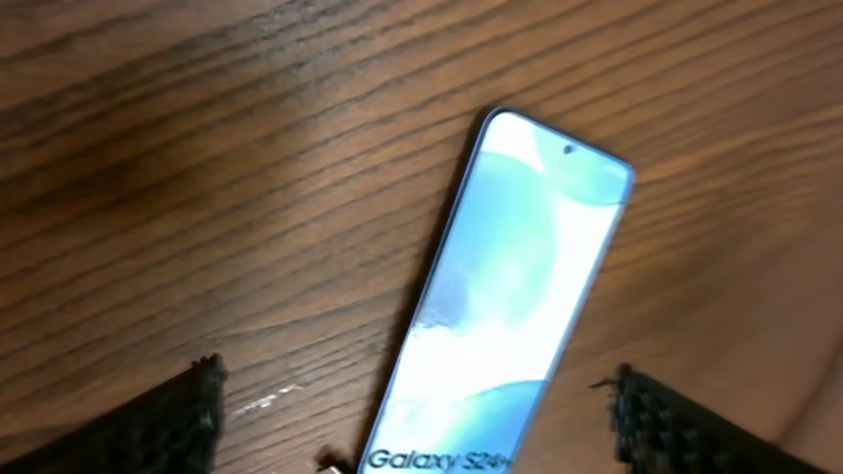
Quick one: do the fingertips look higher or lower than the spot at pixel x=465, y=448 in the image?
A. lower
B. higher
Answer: B
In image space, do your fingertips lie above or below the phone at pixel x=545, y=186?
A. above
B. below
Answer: B
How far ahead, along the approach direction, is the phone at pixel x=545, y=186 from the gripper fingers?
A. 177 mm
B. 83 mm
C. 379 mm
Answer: B
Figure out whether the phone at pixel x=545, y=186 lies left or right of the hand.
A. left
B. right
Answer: B
